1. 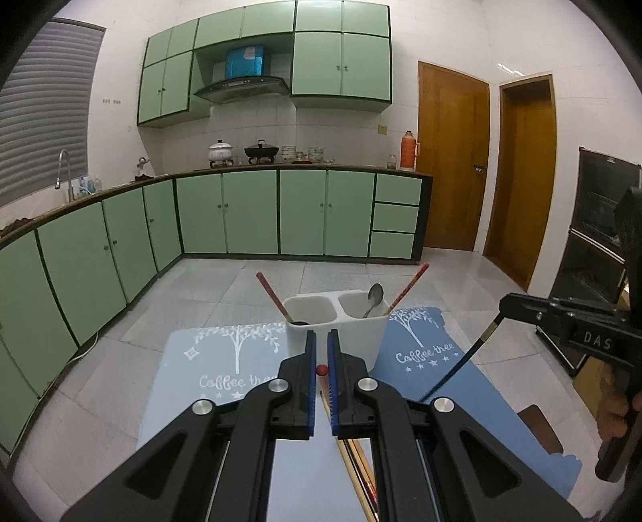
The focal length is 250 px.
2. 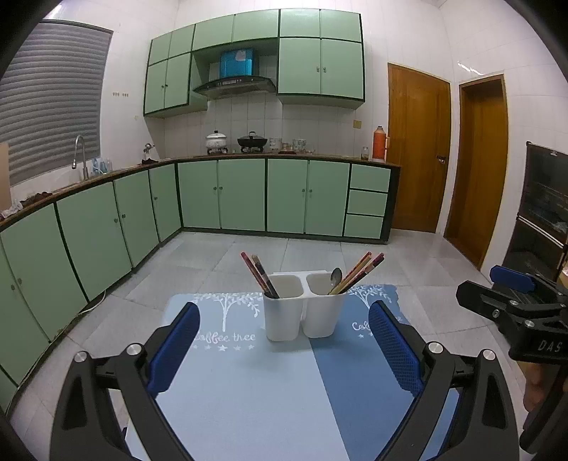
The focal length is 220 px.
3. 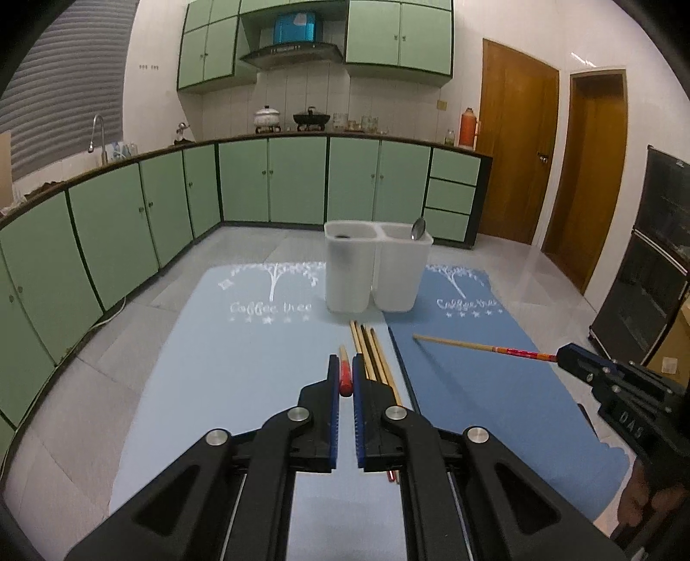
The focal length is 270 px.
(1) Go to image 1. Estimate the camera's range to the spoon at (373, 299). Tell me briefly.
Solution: The spoon at (373, 299) sits about 38 centimetres away.
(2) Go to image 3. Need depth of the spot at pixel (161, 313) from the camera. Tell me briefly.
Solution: Depth: 111 centimetres.
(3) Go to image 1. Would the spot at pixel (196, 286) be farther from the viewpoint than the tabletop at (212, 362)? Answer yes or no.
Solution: Yes
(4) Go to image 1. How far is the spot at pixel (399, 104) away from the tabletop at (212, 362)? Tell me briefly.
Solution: It's about 248 centimetres.
